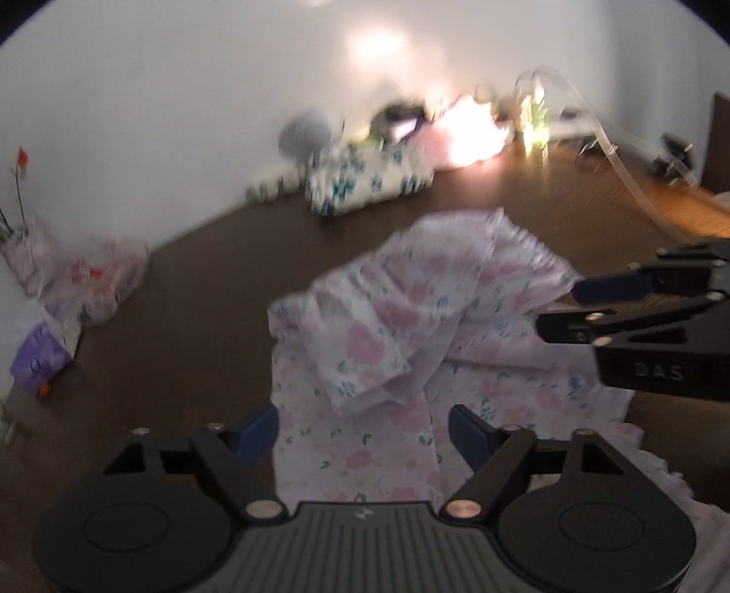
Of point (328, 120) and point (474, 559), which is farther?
point (328, 120)

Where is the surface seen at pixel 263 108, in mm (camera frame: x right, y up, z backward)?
(-182, 398, -488)

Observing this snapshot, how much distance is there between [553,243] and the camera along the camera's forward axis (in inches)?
11.48

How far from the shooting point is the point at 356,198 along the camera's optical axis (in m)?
0.405

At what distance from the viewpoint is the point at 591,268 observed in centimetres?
25.5

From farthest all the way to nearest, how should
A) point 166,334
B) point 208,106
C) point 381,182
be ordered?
1. point 208,106
2. point 381,182
3. point 166,334

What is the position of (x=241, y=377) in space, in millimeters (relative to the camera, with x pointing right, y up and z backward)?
(-104, -39, -272)

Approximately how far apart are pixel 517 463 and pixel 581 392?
0.468ft

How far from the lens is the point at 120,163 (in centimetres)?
46.7

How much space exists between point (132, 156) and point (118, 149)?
0.035 m

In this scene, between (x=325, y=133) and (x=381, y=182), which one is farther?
(x=325, y=133)

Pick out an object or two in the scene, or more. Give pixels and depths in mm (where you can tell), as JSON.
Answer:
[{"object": "dark wooden table", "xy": [192, 310], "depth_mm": 370}, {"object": "pink-and-blue floral garment", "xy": [411, 347]}]

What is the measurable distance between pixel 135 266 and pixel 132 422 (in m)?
0.345

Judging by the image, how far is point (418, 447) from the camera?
18.9cm

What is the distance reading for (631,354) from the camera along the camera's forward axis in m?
0.090

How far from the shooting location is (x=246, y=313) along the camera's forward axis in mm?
334

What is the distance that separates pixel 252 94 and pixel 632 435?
67.7 centimetres

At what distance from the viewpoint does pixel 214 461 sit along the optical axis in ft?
0.258
